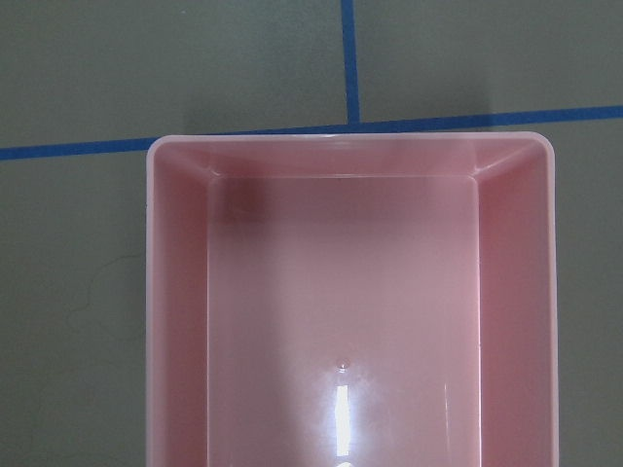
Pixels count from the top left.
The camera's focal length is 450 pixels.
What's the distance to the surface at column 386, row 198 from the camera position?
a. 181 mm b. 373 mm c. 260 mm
b
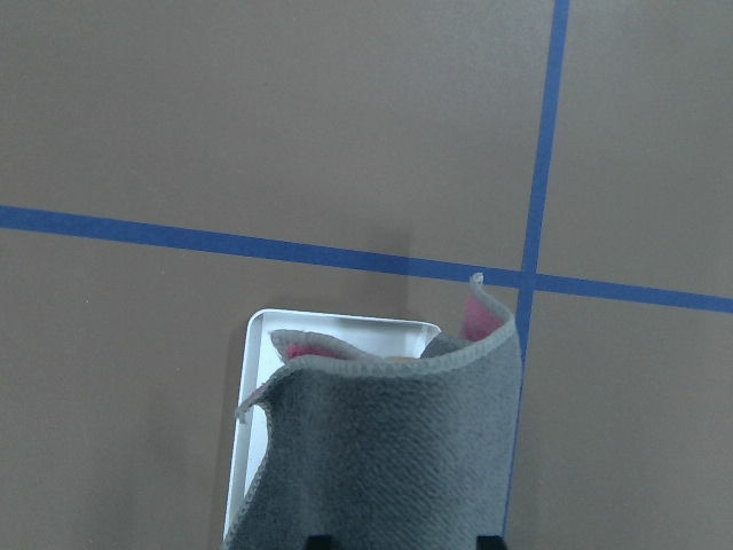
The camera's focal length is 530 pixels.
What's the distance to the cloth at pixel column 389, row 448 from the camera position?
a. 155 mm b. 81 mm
a
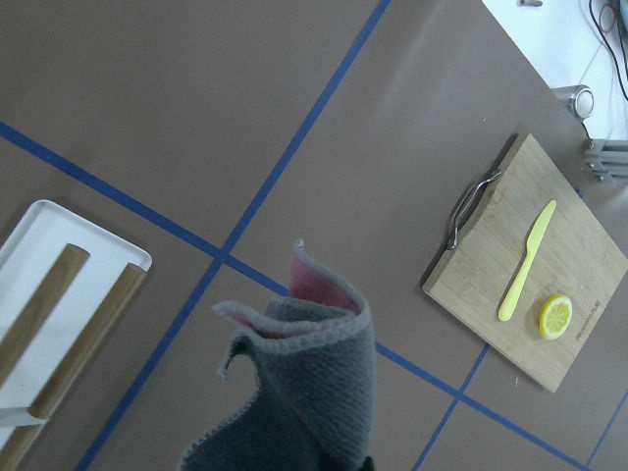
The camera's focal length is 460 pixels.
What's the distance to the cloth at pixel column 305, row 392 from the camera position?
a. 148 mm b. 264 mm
a
